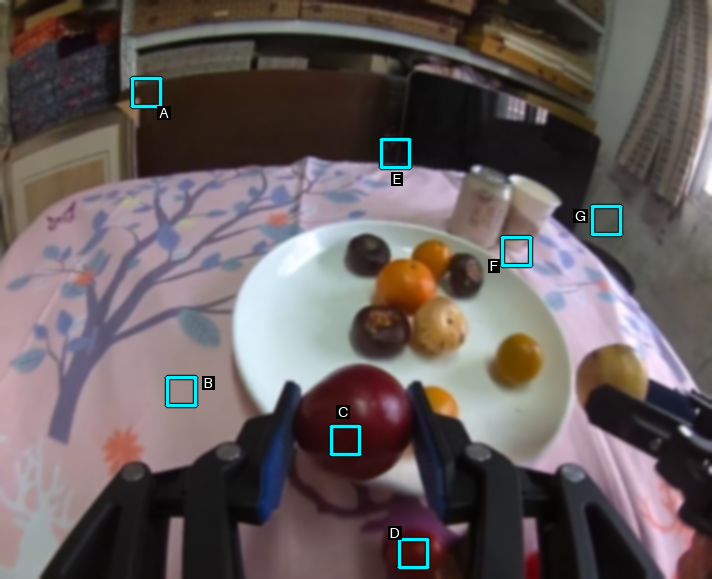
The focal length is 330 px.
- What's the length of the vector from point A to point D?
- I get 1.211 m.
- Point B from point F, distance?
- 0.407 m or so.
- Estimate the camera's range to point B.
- About 0.186 m from the camera.
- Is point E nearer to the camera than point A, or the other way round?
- That's point A.
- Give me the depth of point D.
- Roughly 0.114 m.
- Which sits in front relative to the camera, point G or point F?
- It's point F.
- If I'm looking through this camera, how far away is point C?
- Point C sits about 0.088 m away.
